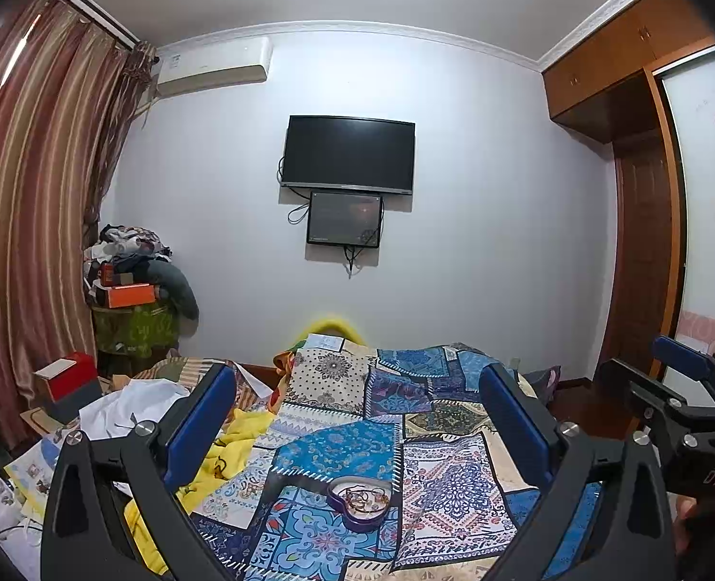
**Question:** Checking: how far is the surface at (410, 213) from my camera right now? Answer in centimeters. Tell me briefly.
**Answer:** The z-distance from the camera to the surface at (410, 213) is 163.0 centimeters.

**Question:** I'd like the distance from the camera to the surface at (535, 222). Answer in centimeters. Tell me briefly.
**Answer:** The surface at (535, 222) appears at a camera distance of 165.0 centimeters.

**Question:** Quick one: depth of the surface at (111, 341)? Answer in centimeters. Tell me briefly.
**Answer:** The camera sees the surface at (111, 341) at a depth of 121.5 centimeters.

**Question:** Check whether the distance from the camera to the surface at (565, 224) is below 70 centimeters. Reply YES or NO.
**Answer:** NO.

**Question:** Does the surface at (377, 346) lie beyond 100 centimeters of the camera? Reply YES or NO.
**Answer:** YES.

